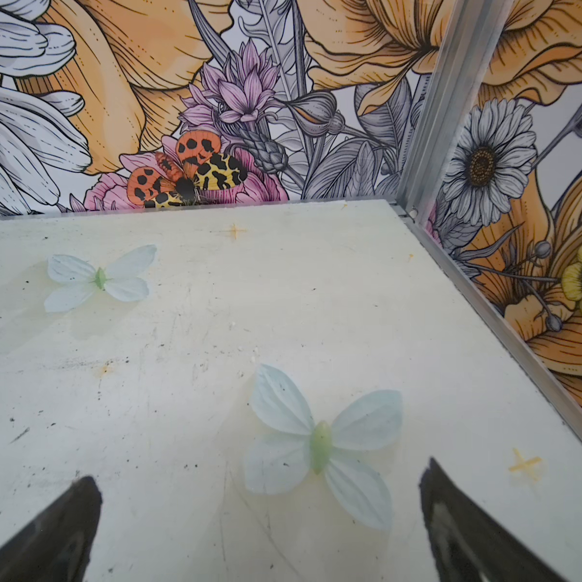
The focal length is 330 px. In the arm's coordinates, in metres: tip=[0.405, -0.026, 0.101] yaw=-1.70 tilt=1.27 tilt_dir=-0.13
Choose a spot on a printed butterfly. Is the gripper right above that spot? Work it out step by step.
Printed butterfly: at (321, 443)
Going straight down, the gripper lands at: (257, 565)
Gap right in the picture ~ 0.041 m
Gap up in the picture ~ 0.059 m
Picture right, in the arm's axes = (cos(yaw), sin(yaw)) = (cos(-1.70), sin(-1.70)) = (-0.129, -0.992)
Picture up, in the arm's axes = (-sin(yaw), cos(yaw)) = (0.992, -0.129)
Move = gap right * picture right + gap up * picture up = 0.041 * (-0.129, -0.992) + 0.059 * (0.992, -0.129) = (0.053, -0.048) m
Goal = tip + move = (0.405, -0.026) + (0.053, -0.048) = (0.458, -0.074) m
Length of the move = sqrt(0.053**2 + (-0.048)**2) = 0.072 m
Lined up (within 0.02 m)? 0.072 >= 0.02, so no
